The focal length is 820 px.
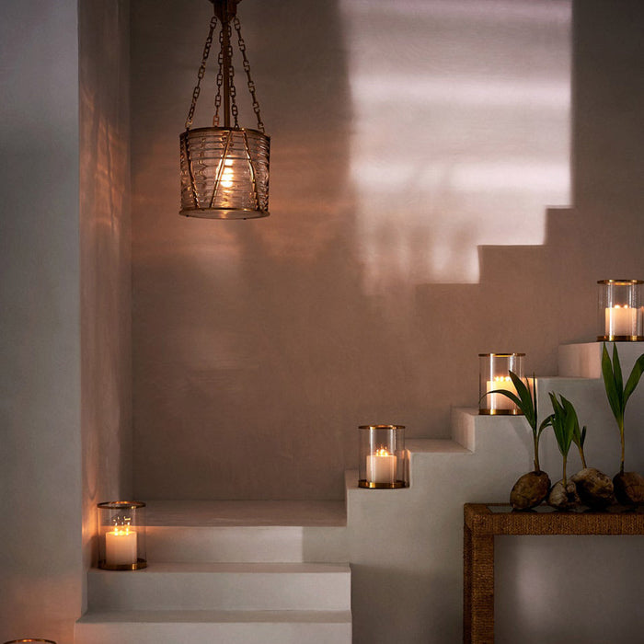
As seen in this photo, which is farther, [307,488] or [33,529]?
[307,488]

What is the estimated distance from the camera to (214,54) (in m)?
3.23

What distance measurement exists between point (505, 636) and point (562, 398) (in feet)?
2.84

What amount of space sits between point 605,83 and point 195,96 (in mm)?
1643

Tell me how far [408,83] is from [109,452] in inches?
70.7

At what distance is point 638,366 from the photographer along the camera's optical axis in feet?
8.20

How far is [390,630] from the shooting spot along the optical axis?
2.72m

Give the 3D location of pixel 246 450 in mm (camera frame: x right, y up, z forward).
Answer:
(-297, -502, 3215)

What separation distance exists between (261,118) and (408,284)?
2.86 feet

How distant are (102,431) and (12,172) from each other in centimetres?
87

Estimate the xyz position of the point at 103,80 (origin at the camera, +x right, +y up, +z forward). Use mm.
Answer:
(-728, 805, 2740)

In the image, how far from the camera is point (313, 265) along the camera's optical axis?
3.22 metres

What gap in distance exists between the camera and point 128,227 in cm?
314

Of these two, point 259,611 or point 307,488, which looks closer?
point 259,611

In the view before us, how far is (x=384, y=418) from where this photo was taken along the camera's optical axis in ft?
10.6

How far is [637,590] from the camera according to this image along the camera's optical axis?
2.77 meters

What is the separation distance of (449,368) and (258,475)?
857 mm

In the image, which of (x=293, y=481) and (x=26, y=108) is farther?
(x=293, y=481)

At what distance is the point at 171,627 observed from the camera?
7.81ft

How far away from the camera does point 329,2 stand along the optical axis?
323 centimetres

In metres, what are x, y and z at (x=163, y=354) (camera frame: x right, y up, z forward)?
(-0.62, -0.13, 3.21)
